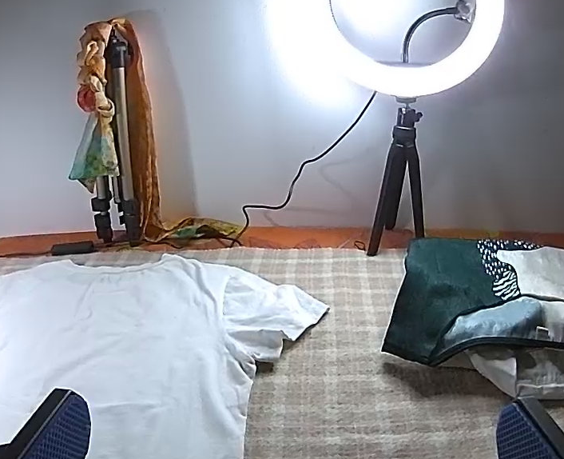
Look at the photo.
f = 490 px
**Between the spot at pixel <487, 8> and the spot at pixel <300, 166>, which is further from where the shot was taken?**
The spot at pixel <300, 166>

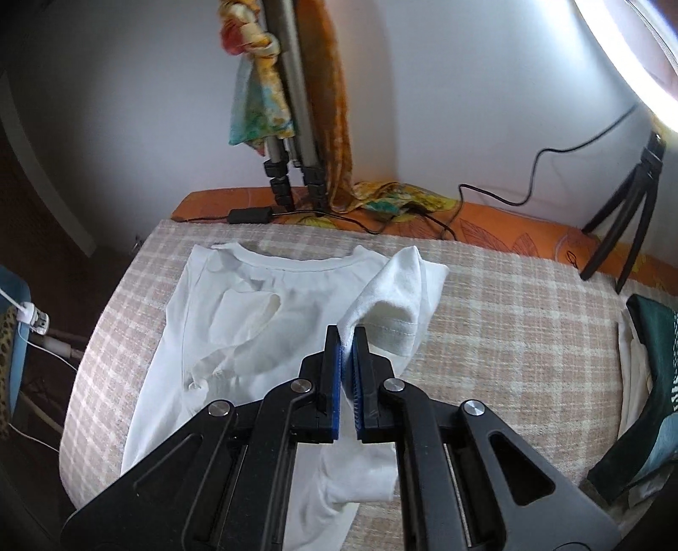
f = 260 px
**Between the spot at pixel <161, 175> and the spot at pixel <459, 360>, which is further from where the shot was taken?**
The spot at pixel <161, 175>

